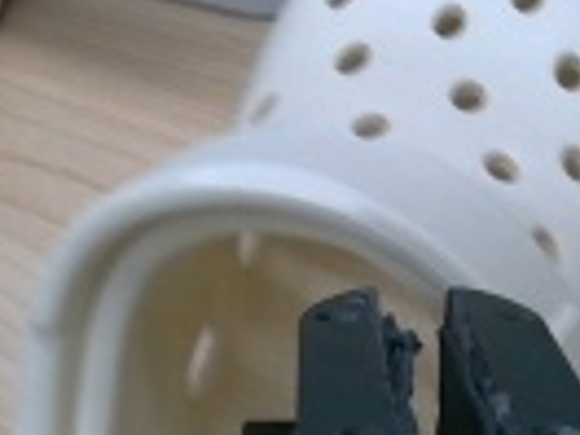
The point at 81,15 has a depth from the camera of 13.1 inches.
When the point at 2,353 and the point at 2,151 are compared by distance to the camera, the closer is the point at 2,353.
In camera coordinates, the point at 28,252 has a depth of 10.8 inches.
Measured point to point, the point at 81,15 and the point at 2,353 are 5.1 inches apart.
